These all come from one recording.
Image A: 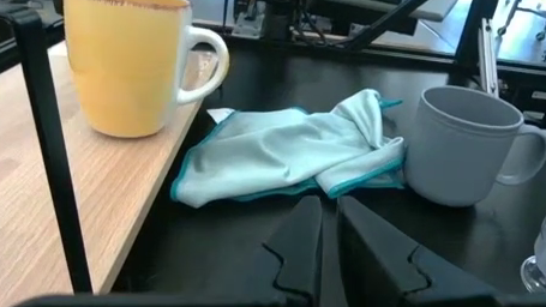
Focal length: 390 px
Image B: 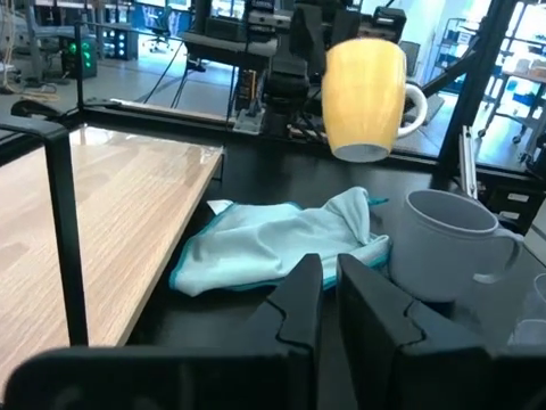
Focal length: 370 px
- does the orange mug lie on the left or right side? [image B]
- right
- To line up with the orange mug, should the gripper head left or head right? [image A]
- left
